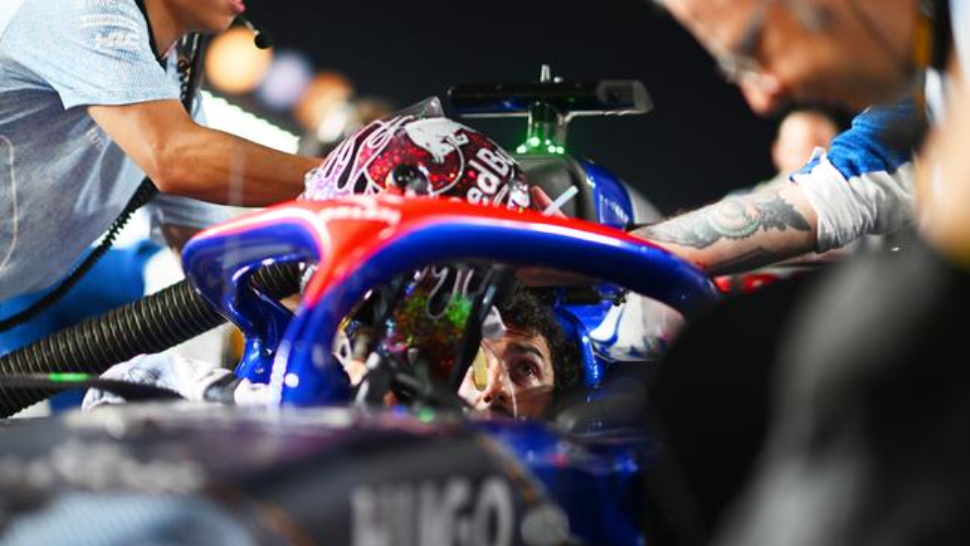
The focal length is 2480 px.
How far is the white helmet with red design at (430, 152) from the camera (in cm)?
291.8
